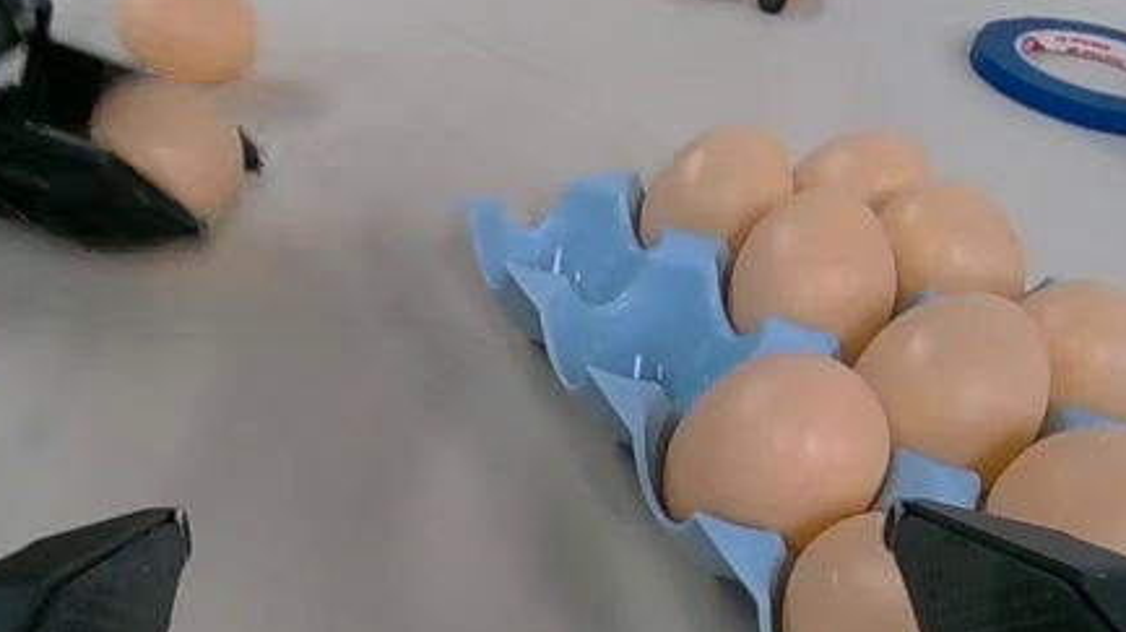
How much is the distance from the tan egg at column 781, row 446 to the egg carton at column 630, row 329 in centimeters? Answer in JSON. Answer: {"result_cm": 7.2}
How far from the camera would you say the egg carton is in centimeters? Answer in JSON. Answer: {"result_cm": 26.7}
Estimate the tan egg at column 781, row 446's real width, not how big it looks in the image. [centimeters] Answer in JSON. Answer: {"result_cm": 4.2}
